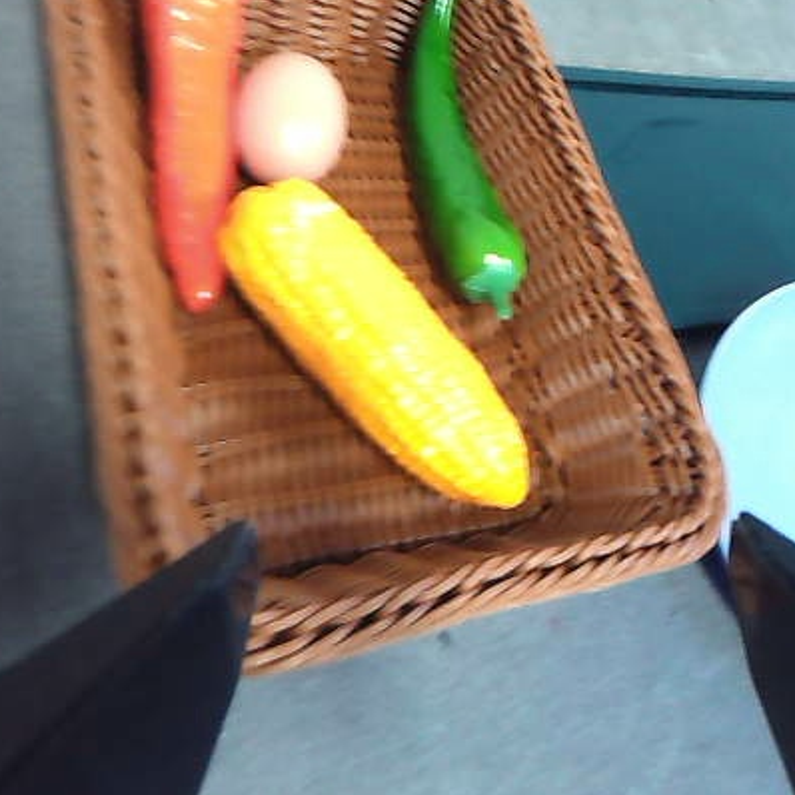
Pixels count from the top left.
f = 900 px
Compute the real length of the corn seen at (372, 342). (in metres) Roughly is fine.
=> 0.14 m
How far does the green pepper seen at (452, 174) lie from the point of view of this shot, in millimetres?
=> 373 mm
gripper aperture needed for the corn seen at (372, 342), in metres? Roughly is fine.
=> 0.05 m
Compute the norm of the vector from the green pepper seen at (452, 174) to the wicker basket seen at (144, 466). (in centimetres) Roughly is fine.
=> 18 cm
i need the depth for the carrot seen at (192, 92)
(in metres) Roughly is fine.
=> 0.33 m
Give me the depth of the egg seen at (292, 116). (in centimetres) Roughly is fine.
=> 34 cm
